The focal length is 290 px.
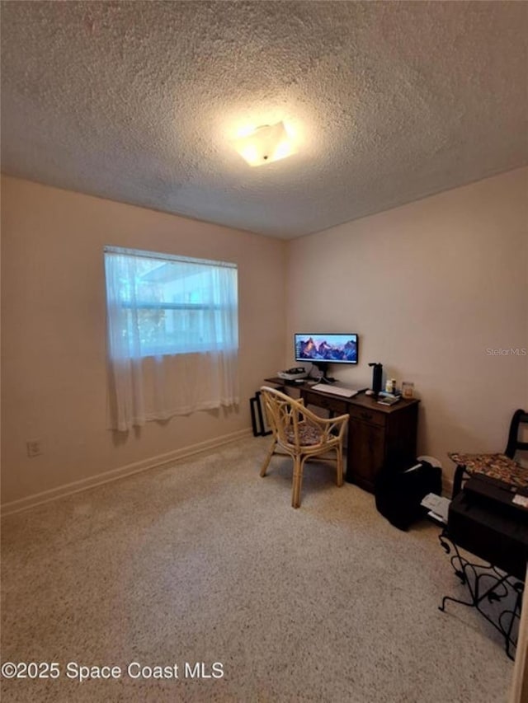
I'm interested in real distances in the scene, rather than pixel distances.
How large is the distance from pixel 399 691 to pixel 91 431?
238 centimetres

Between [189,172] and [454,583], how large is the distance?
9.36 ft

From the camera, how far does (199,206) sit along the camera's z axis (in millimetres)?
2482

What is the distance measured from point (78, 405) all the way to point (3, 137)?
68.6 inches

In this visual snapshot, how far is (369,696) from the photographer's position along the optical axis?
104 centimetres

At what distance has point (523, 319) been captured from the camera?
6.20 feet

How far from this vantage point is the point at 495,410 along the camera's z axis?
2023mm

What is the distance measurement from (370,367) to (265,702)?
7.56ft

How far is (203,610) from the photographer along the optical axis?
1.35 m

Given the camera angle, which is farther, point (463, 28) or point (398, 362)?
point (398, 362)

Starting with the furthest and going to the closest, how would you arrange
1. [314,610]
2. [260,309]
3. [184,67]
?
[260,309] > [314,610] > [184,67]

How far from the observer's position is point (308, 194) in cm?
226

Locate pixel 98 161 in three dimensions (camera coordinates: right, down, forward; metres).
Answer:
(-1.02, -1.17, 1.76)

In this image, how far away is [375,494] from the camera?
2.05 meters

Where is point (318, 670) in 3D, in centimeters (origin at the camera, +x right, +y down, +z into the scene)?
(21, 125, 112)

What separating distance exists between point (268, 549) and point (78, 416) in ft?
5.70

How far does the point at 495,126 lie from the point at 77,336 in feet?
9.65

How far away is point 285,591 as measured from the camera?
1.44 metres

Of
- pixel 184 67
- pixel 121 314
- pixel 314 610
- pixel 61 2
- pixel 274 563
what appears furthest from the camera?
pixel 121 314

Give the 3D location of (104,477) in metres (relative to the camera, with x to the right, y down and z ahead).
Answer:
(-1.35, 1.07, 2.41)

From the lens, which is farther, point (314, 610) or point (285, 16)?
point (314, 610)

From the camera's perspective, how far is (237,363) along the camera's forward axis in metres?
3.17

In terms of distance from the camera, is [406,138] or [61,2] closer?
[61,2]
